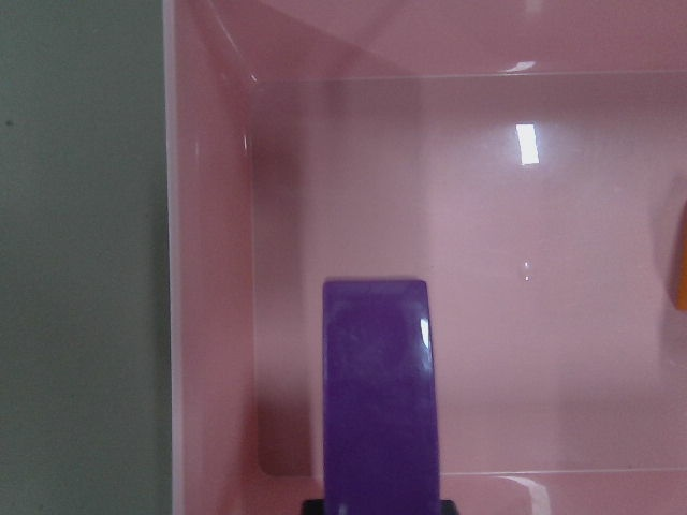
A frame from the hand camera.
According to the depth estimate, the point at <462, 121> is 11.1in from the camera.
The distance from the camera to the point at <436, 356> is 10.9in.
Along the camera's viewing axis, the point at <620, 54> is 10.3in out.
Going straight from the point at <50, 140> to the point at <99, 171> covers 1.3in.
